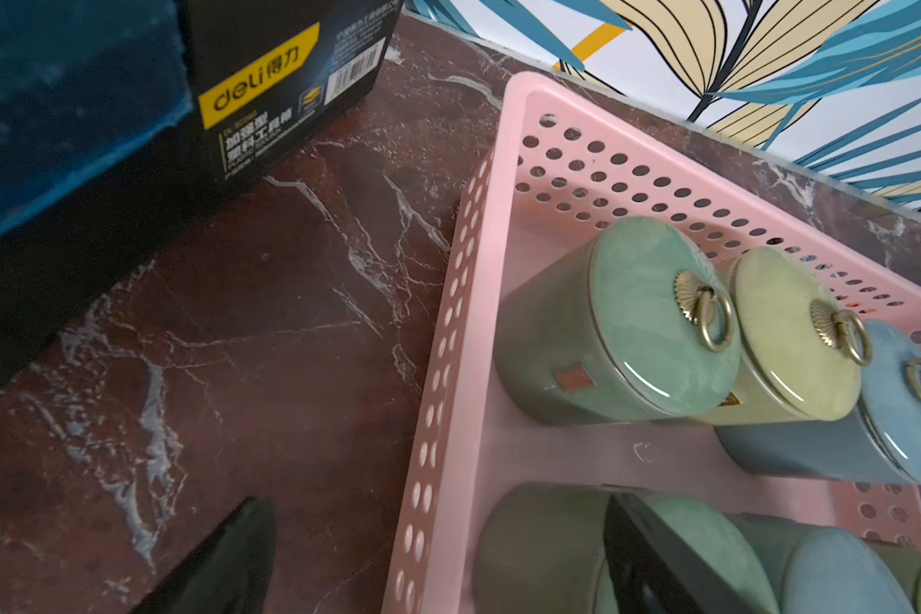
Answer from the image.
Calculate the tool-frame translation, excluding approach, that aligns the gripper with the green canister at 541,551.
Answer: Move 1.5 inches right and 2.8 inches down.
